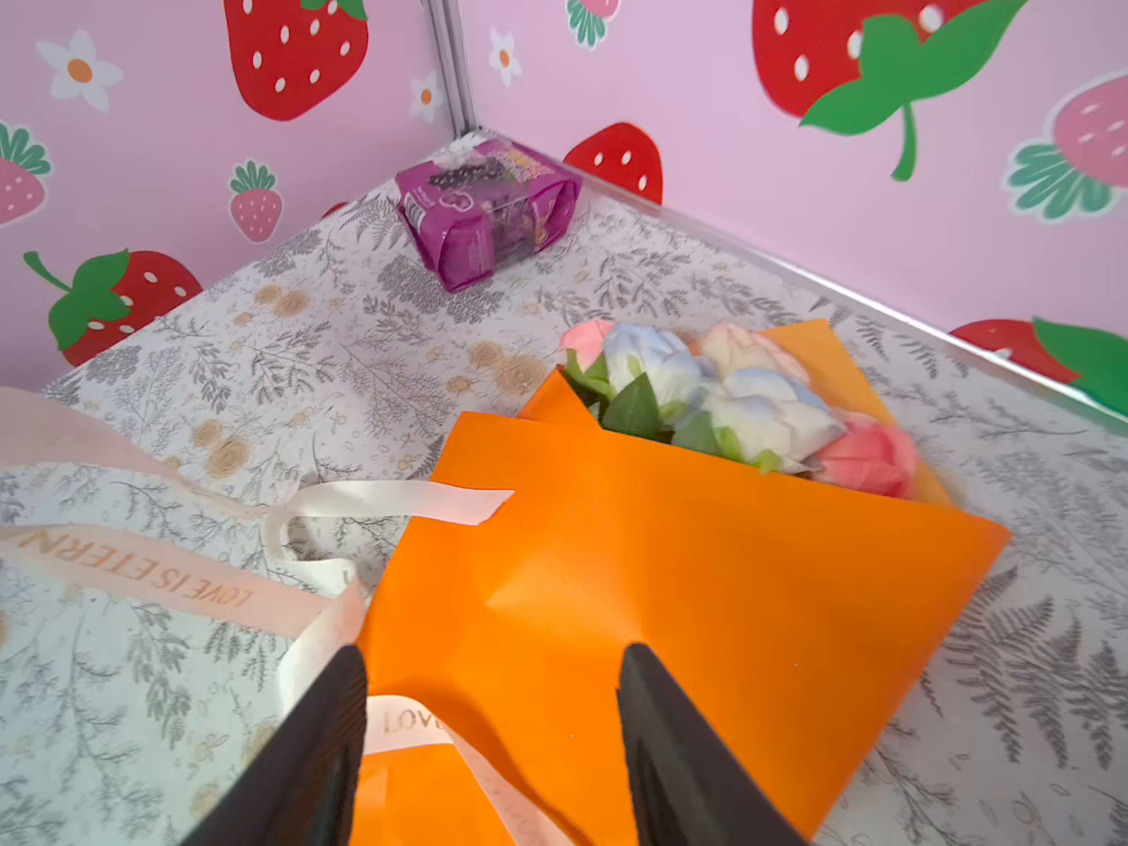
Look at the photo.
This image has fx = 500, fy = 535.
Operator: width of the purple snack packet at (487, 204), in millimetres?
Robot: I'd put it at 160 millimetres.
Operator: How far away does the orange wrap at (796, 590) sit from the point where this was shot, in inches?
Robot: Around 10 inches.
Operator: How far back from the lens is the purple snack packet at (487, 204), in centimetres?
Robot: The camera is 48 centimetres from the purple snack packet at (487, 204).
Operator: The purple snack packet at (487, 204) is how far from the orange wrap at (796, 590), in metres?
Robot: Straight line: 0.38 metres.
